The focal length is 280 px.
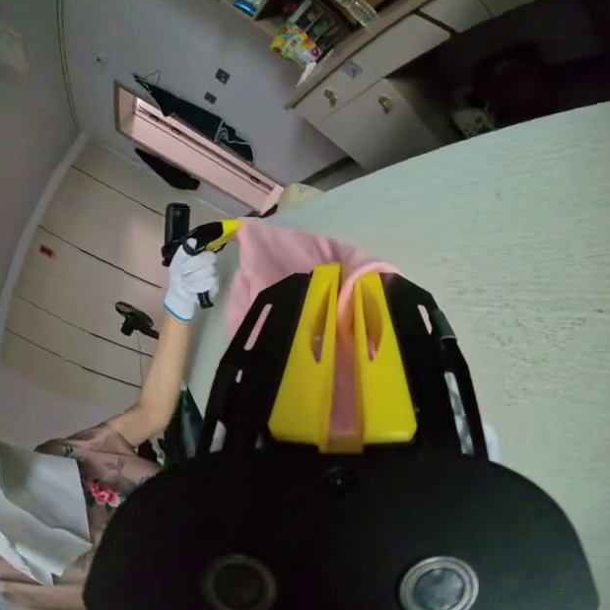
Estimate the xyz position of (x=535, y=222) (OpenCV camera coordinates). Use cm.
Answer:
(14.3, -4.8, 12.9)

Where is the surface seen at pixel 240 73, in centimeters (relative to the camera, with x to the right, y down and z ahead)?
(-41.0, -124.6, 119.3)

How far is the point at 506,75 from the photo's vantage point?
0.615 meters

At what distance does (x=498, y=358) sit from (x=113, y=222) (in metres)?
3.285

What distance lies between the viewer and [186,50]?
43.15 inches

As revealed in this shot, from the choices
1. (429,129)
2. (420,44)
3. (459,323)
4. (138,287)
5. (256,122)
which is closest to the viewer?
(459,323)

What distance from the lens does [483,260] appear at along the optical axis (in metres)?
0.158

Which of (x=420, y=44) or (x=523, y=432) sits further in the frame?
(x=420, y=44)

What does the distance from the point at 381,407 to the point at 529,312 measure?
0.410ft

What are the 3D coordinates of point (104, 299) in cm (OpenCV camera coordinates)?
(-207.5, 0.4, 252.9)

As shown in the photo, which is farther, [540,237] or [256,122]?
[256,122]

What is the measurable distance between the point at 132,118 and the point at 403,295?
3.106 metres

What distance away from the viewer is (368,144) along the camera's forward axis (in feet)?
3.067

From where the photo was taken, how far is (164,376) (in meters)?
0.496

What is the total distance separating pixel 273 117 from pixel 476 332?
1794 millimetres

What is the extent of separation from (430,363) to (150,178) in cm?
337.1

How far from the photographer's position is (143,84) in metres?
1.408

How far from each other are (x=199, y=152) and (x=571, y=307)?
2961 millimetres

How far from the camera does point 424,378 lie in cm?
6.9

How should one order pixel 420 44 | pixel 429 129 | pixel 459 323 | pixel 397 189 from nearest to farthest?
pixel 459 323
pixel 397 189
pixel 420 44
pixel 429 129

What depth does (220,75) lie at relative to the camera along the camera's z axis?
48.69 inches

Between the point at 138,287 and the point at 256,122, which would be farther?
the point at 138,287

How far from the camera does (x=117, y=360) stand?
8.621 feet
